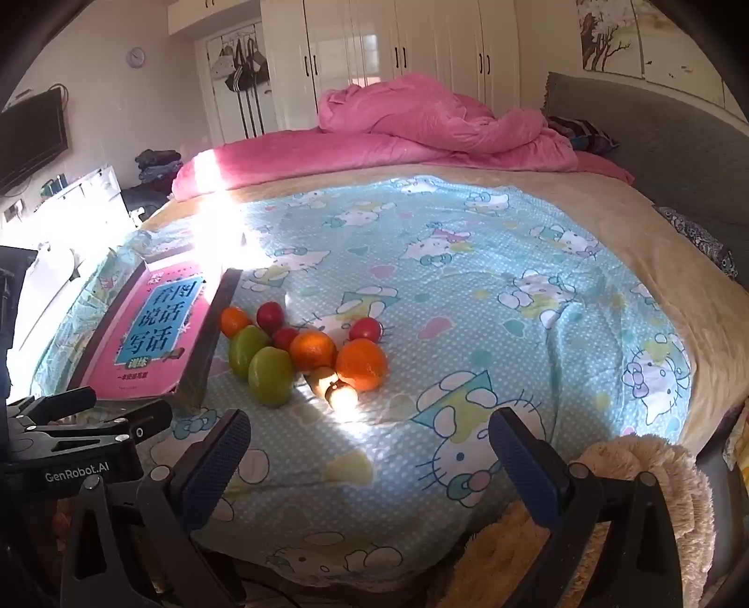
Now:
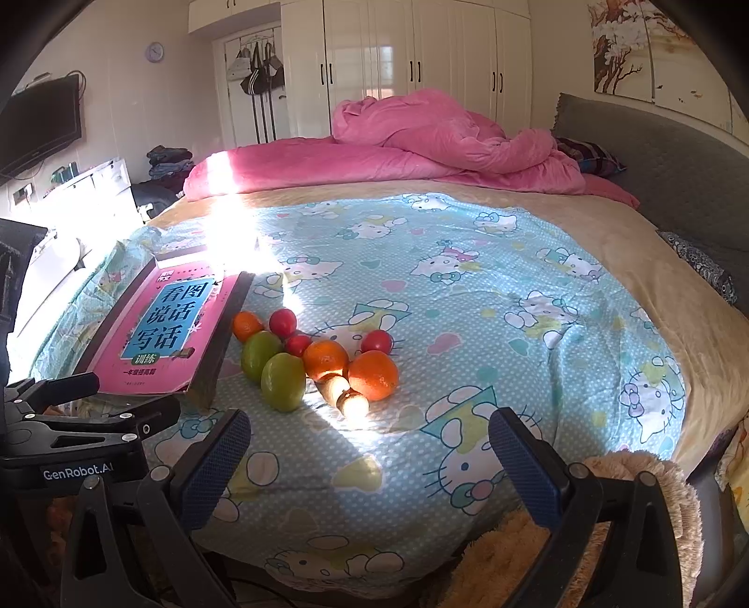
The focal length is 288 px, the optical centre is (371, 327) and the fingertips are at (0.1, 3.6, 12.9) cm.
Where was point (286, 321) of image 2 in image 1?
[273, 314]
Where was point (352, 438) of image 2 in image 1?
[342, 431]
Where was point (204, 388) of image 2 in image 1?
[193, 387]
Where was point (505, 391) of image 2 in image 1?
[501, 375]
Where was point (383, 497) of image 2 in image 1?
[376, 492]
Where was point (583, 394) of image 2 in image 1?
[584, 376]
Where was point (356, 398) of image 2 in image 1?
[343, 389]
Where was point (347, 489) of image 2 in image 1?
[338, 484]
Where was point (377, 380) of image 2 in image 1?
[364, 369]
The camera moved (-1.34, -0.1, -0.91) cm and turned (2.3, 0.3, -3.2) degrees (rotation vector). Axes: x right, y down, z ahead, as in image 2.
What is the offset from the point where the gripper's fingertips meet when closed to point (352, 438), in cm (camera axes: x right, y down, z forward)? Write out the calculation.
Same point in image 1: (342, 431)
Lens distortion: too large to triangulate
Depth by eye ≈ 21.3 cm
Right of the camera ≈ -1.5 cm
Down from the camera ≈ 8.7 cm
From the fingertips = (right, down, depth) − fingertips = (-1.5, 8.7, 21.3) − (0.1, 3.6, 12.9) = (-1.6, 5.1, 8.4) cm
Between the fingers? no
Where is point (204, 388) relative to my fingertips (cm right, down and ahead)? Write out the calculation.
Same point in image 1: (193, 387)
Lens distortion: too large to triangulate
Depth by eye ≈ 23.4 cm
Right of the camera ≈ -15.7 cm
Down from the camera ≈ 5.7 cm
From the fingertips = (right, down, depth) − fingertips = (-15.7, 5.7, 23.4) − (0.1, 3.6, 12.9) = (-15.8, 2.1, 10.5) cm
Between the fingers? no
